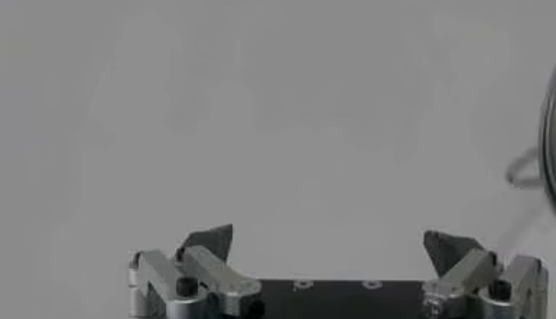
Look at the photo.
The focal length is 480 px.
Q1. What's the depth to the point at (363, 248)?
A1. 49.8 cm from the camera.

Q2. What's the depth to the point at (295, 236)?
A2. 49.7 cm from the camera.

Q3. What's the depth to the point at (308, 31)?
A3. 44.5 cm from the camera.

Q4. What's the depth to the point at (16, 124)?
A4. 47.5 cm from the camera.

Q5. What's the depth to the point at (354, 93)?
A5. 46.0 cm from the camera.

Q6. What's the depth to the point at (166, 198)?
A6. 49.1 cm from the camera.

